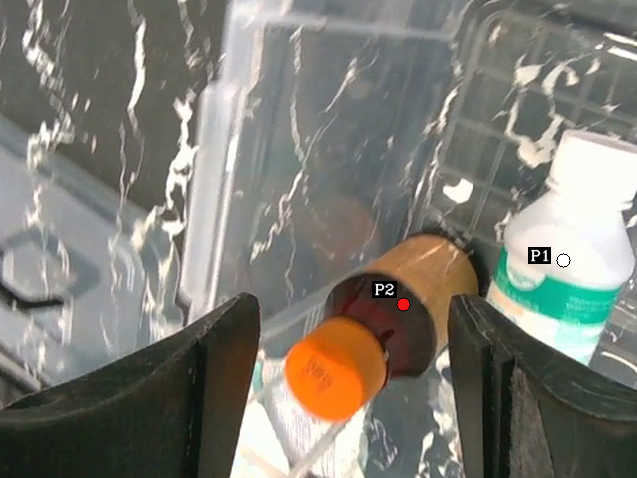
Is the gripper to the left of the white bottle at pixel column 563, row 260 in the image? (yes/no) yes
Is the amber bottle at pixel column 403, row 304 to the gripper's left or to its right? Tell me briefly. Right, as far as I can tell.
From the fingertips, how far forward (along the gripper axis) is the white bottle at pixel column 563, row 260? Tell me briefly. 2.3 cm ahead.
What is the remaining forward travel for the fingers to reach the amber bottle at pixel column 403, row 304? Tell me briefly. Still 1.4 cm.
